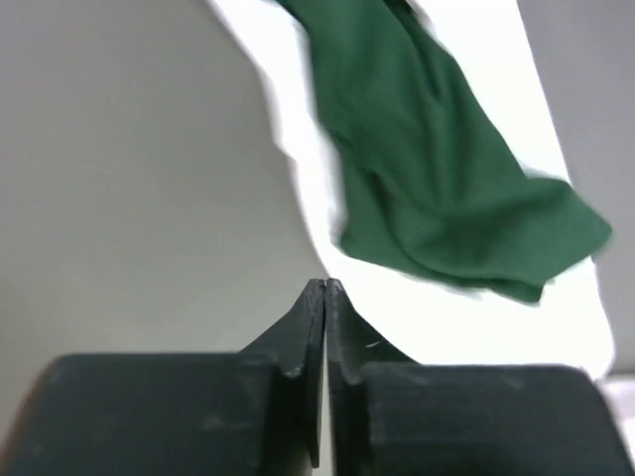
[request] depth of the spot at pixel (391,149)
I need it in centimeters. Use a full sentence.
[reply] The spot at pixel (391,149) appears at a camera distance of 21.0 cm.
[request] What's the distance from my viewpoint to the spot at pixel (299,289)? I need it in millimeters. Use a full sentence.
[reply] In this image, the depth of the spot at pixel (299,289) is roughly 259 mm.
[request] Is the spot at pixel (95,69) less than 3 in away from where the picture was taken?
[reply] Nope
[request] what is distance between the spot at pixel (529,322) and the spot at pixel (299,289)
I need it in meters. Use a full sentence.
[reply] The spot at pixel (299,289) lies at a distance from the spot at pixel (529,322) of about 0.168 m.
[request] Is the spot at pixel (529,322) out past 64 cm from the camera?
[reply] Nope
